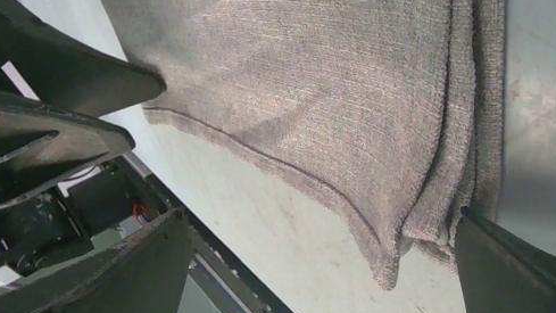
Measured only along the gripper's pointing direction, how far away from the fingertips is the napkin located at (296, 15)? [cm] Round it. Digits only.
7
